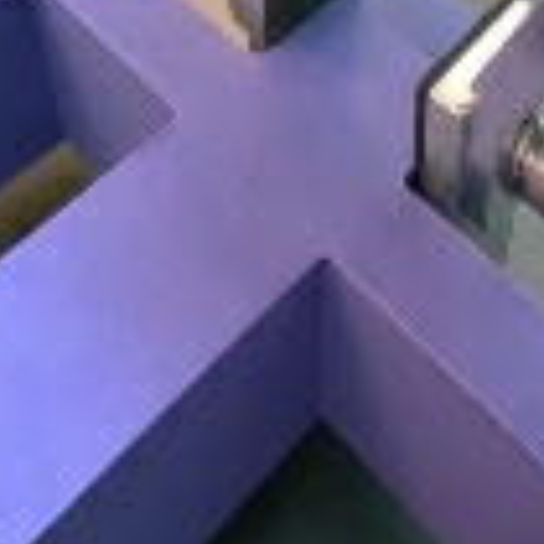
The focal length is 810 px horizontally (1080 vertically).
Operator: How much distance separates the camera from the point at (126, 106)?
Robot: 15.7 cm
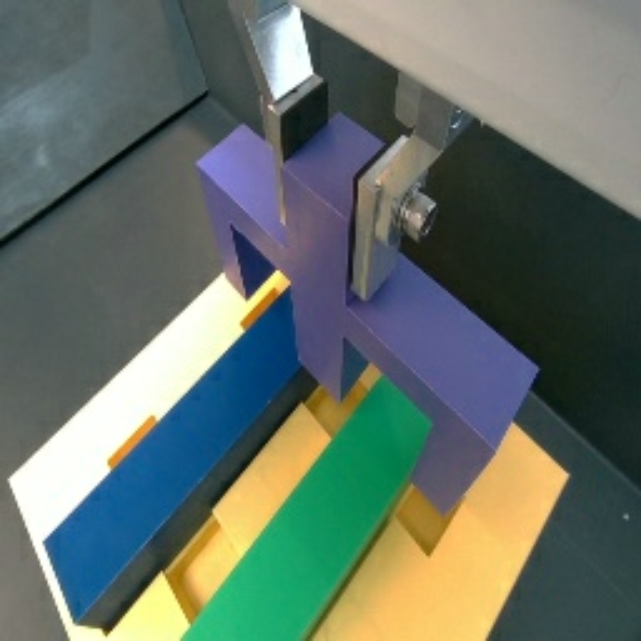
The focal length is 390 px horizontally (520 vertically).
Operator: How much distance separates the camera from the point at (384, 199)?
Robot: 11.1 cm
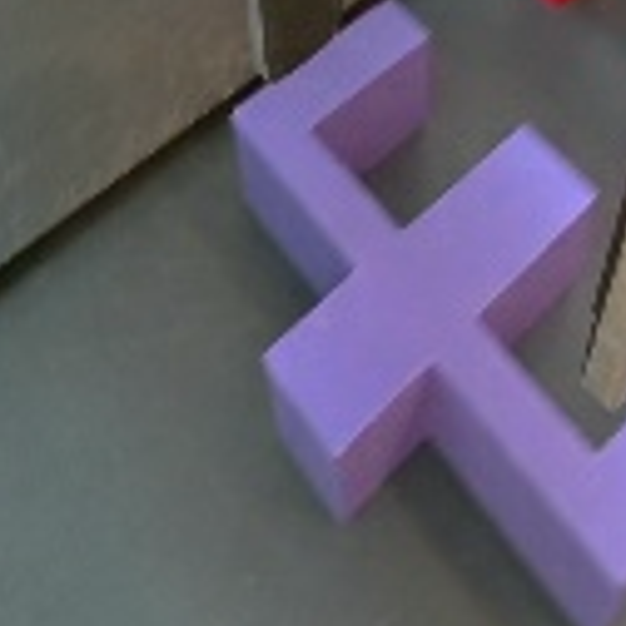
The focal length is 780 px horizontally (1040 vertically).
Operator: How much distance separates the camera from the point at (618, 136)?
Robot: 27.6 cm
